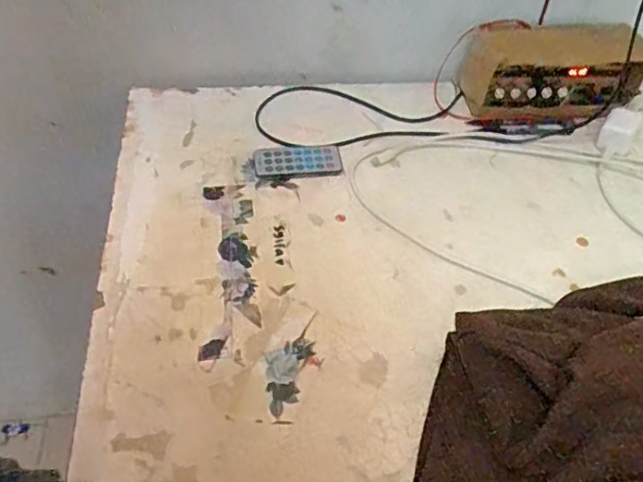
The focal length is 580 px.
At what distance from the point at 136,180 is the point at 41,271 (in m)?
0.408

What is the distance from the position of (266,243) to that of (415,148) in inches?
7.66

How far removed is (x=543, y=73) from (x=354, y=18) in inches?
8.30

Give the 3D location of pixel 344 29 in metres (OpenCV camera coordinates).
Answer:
(0.025, -0.234, 0.633)

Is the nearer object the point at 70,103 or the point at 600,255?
the point at 600,255

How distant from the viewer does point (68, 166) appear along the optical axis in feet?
2.541

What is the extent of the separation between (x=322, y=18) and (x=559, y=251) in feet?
1.085

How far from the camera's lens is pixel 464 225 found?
530mm

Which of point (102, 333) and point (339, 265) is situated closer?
point (102, 333)

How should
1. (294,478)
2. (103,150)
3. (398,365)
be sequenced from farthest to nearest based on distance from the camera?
(103,150) → (398,365) → (294,478)

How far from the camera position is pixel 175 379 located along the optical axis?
0.424 meters

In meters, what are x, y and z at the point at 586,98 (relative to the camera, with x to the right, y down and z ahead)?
(0.287, -0.155, 0.623)

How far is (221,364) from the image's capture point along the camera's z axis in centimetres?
43.3

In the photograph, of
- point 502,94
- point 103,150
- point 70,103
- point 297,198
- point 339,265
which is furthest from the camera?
point 103,150

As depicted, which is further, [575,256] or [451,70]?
[451,70]

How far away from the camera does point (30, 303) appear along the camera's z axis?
91.7 cm

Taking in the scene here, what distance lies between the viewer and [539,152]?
0.598m

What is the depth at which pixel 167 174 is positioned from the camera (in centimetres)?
57.0

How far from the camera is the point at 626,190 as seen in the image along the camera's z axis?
0.567 m

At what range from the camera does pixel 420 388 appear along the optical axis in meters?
0.424

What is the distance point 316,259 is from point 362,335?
0.084 metres

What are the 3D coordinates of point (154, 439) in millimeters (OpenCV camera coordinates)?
(-112, 133, 396)

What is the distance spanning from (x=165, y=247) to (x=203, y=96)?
210 mm
